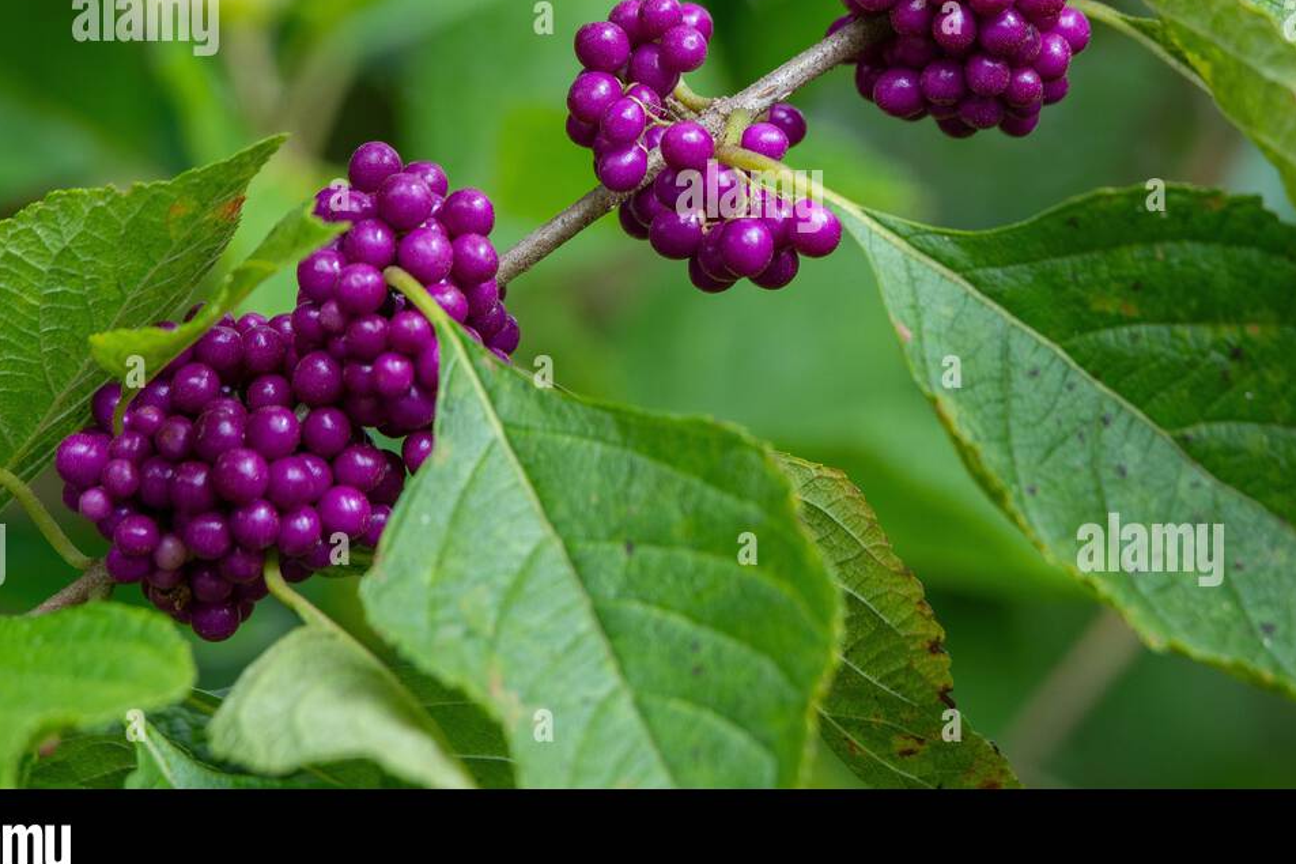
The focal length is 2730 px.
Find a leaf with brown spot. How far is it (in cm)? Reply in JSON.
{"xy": [888, 656], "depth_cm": 25.4}
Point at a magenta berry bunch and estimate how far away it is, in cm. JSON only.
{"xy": [226, 478], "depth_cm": 24.2}
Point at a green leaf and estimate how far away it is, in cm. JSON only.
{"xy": [1189, 422], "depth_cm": 24.3}
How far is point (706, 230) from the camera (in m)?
0.250
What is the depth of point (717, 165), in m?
0.248
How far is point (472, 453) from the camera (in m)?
0.237
